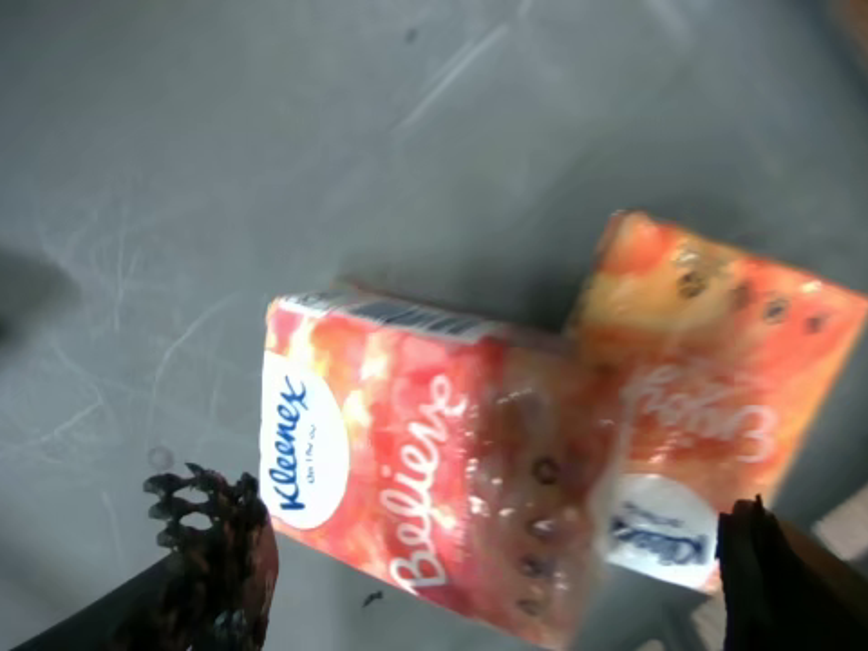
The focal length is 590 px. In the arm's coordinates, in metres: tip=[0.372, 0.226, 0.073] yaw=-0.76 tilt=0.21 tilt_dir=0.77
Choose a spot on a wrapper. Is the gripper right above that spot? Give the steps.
Wrapper: pixel (722, 331)
Spot straight below the gripper: (498, 521)
Offset right in the picture ≈ 0.042 m
Offset up in the picture ≈ 0.028 m
Picture right, in the arm's axes = (cos(yaw), sin(yaw)) = (cos(-0.76), sin(-0.76)) = (0.725, -0.689)
Picture up, in the arm's axes = (-sin(yaw), cos(yaw)) = (0.689, 0.725)
Move = offset right × picture right + offset up × picture up = 0.042 × (0.725, -0.689) + 0.028 × (0.689, 0.725) = (0.050, -0.009) m
New position = tip + move = (0.372, 0.226) + (0.050, -0.009) = (0.422, 0.217) m
Distance to move = √(0.050² + (-0.009)²) = 0.051 m
Lined up (within 0.02 m)? 0.051 ≥ 0.02, so no
